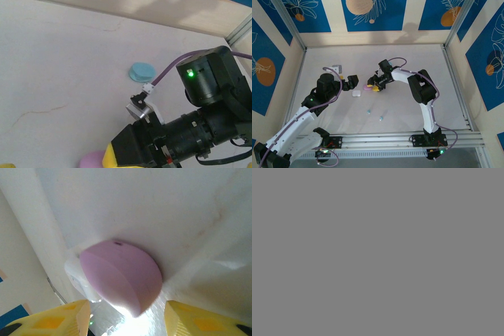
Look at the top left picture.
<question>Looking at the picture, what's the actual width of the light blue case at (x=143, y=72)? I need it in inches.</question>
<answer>Approx. 2.4 inches</answer>
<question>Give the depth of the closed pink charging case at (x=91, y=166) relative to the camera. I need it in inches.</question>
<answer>Approx. 12.6 inches</answer>
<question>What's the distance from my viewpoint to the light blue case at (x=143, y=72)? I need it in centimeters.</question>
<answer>Approx. 49.1 centimeters</answer>
